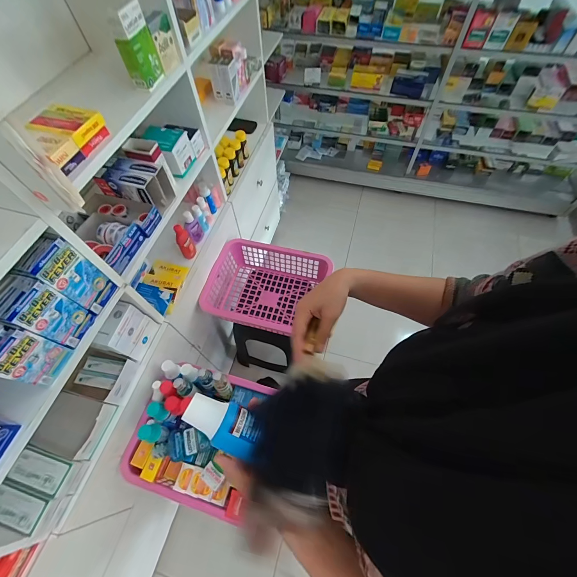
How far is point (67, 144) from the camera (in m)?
0.460
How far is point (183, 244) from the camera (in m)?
0.844
